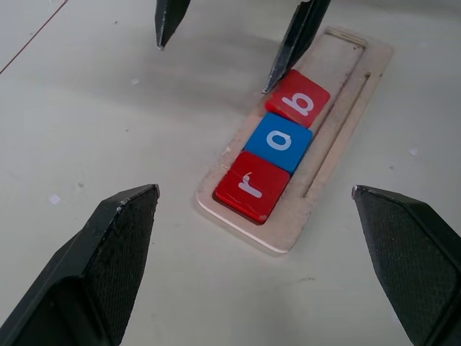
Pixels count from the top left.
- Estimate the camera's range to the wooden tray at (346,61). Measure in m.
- About 0.198 m.
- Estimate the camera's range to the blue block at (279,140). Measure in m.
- About 0.166 m.
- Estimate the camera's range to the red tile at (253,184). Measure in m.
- About 0.154 m.
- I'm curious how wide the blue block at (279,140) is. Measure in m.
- About 0.031 m.
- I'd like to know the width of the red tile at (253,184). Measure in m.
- About 0.031 m.
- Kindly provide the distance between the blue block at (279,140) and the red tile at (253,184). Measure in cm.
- About 3.2 cm.
